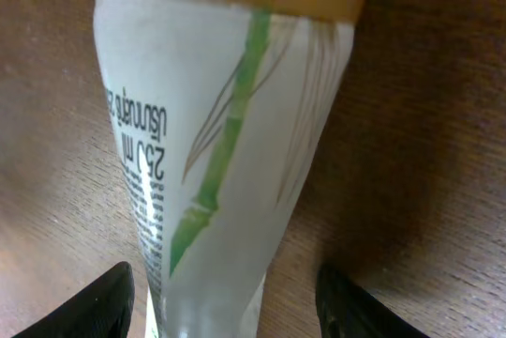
Prompt: need to line up on the tube near [218, 160], how much each way
In millimeters, please. Roughly is fine. Leave out the unit. Count left and down as positive.
Response: (+1, -46)

